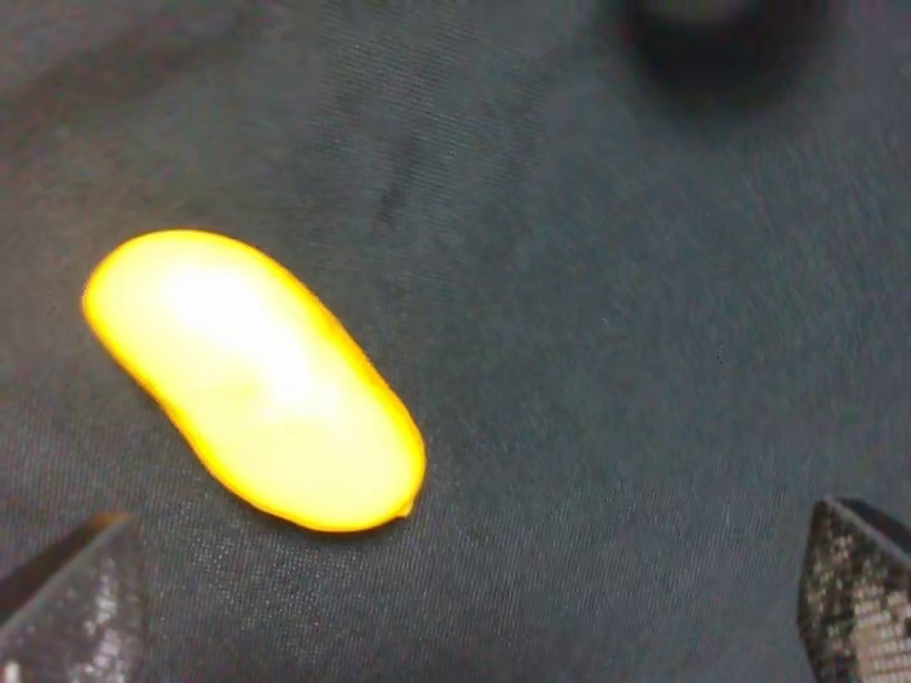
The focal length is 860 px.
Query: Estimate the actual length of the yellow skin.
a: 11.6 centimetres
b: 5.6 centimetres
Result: a: 11.6 centimetres
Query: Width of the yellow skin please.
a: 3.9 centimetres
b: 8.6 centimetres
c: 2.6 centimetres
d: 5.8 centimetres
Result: d: 5.8 centimetres
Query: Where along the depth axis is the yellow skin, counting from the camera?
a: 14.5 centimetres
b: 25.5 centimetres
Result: b: 25.5 centimetres
